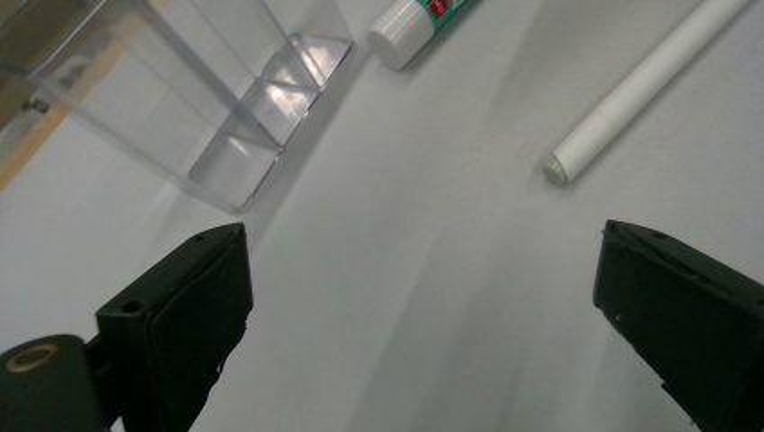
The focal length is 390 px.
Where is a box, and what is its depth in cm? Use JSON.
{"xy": [182, 99], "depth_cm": 16.0}
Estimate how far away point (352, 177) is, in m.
0.19
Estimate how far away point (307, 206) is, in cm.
19.3
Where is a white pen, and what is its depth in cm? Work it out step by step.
Location: (642, 85)
Edges: (630, 71), (654, 96)
Span in pixels = sqrt((654 - 630)**2 + (96 - 71)**2) = 35 px
Actual span ~ 1.3 cm
Distance = focal length * actual span / span in pixels = 390 * 1.3 / 35 = 14.5 cm
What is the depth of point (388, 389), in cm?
14.2
